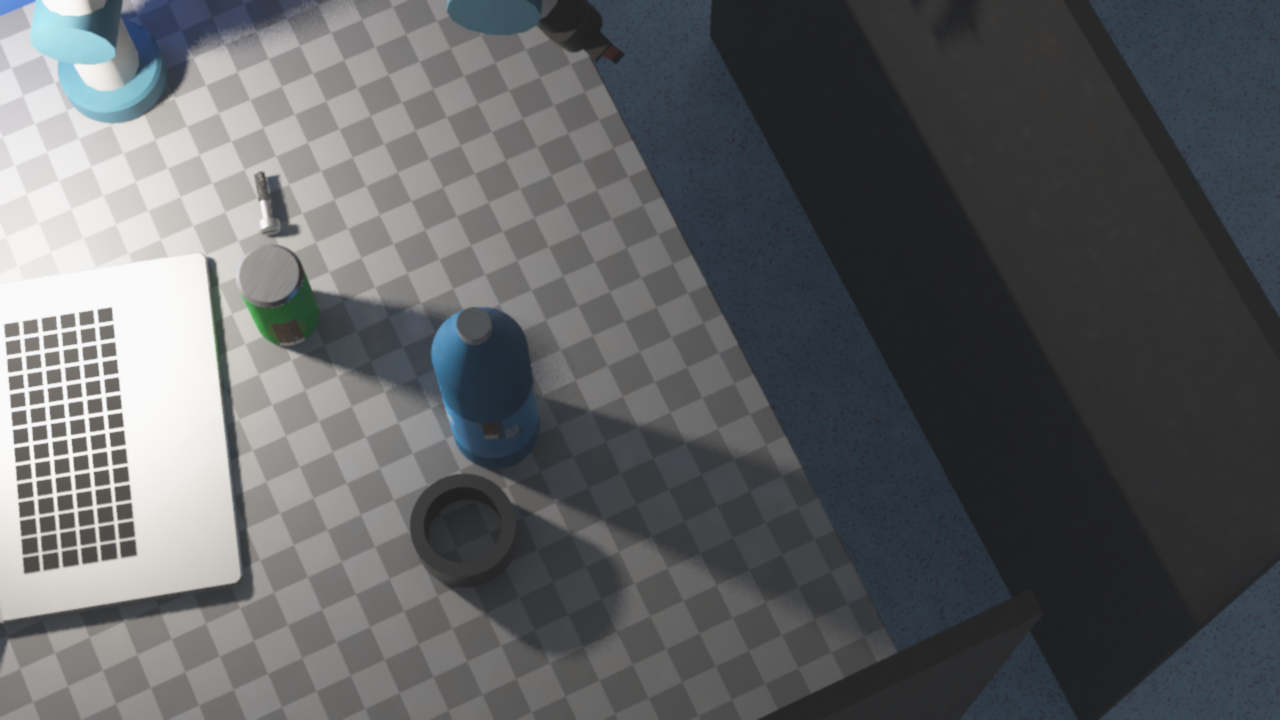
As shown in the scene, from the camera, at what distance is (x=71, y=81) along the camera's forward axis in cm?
233.5

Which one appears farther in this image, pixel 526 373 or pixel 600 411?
pixel 600 411

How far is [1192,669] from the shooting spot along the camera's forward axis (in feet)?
9.785

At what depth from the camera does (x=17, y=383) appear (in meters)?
2.252

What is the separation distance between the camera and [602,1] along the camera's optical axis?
3.304 m

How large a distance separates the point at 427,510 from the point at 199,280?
1.157ft

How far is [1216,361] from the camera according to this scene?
1.982m

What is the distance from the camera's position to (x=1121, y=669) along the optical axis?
2.670 metres

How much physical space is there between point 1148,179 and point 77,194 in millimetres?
1099

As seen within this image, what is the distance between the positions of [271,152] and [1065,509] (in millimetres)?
1001

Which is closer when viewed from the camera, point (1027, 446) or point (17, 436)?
point (17, 436)

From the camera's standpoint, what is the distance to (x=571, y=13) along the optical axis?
2.090 metres

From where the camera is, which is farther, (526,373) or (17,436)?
(17,436)

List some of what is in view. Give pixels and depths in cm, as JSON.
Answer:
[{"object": "bottle", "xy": [487, 386], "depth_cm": 200.5}, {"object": "bolt", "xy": [265, 207], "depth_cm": 230.8}]

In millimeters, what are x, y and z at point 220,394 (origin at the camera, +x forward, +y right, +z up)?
(2249, -422, -35)

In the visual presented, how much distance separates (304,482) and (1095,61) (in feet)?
2.862

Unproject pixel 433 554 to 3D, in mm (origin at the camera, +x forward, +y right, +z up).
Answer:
(2158, -199, -188)

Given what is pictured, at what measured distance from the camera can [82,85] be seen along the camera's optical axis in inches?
91.86
